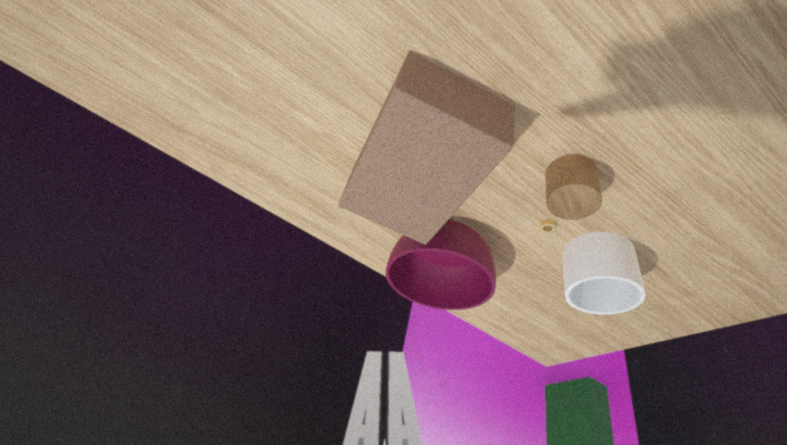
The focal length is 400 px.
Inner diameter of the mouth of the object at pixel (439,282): 0.082 metres
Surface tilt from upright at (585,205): 90°
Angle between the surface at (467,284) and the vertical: 17°
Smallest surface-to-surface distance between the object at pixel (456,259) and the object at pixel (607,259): 0.050 metres
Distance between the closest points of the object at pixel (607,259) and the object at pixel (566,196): 0.047 metres
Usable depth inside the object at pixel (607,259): 0.035 metres
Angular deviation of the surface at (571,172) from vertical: 0°
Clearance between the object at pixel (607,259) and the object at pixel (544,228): 0.021 metres
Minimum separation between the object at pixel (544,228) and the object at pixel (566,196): 0.031 metres
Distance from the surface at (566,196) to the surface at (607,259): 0.072 metres
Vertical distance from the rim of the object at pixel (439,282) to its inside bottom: 0.037 metres
